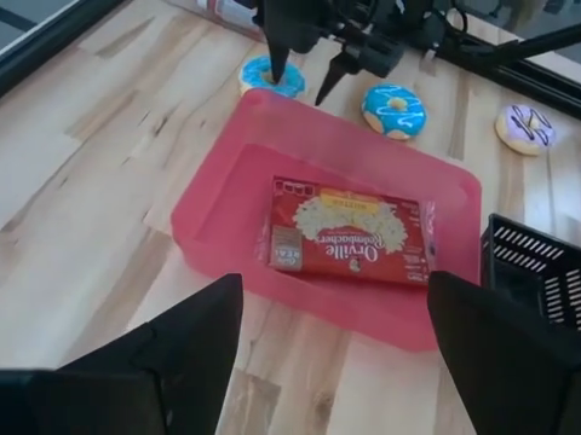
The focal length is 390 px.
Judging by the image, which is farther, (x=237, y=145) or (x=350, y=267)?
(x=237, y=145)

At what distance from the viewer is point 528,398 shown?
0.213ft

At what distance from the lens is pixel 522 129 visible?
52.8 centimetres

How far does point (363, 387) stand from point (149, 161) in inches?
11.51

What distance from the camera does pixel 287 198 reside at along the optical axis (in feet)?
1.275

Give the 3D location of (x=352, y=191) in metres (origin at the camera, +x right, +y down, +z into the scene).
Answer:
(0.066, -0.027, 0.413)

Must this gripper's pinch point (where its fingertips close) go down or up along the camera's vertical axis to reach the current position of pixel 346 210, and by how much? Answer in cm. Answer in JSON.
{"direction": "up", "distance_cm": 2.7}

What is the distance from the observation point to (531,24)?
2.546 m

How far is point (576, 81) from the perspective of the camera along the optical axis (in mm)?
677

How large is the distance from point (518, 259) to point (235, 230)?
1.003ft

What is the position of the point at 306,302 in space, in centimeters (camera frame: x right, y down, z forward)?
(1.4, 7.0, 32.1)

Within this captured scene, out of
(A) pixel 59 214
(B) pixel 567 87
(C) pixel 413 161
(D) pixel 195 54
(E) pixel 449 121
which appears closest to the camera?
(A) pixel 59 214

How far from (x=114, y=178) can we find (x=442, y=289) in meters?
0.352

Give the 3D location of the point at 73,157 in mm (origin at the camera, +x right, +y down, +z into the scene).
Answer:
(-207, -57, 380)

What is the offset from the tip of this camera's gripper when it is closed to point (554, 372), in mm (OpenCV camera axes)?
(27, 4, -50)

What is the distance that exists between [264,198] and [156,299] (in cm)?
14.2

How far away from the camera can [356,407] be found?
0.313 meters

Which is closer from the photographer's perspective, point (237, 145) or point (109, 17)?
point (237, 145)

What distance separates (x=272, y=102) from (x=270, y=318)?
212mm

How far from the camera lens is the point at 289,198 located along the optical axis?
0.389 metres

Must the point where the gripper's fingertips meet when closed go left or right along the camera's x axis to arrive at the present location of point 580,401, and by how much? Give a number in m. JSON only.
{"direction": "right", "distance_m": 0.028}

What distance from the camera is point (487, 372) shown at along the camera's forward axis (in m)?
0.077

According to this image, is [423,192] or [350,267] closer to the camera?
[350,267]

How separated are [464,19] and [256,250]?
1.924ft

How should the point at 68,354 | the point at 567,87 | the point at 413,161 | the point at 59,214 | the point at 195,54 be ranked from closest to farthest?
1. the point at 68,354
2. the point at 59,214
3. the point at 413,161
4. the point at 195,54
5. the point at 567,87

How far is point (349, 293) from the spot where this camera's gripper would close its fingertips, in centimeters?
26.2

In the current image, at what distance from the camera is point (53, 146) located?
15.03 inches
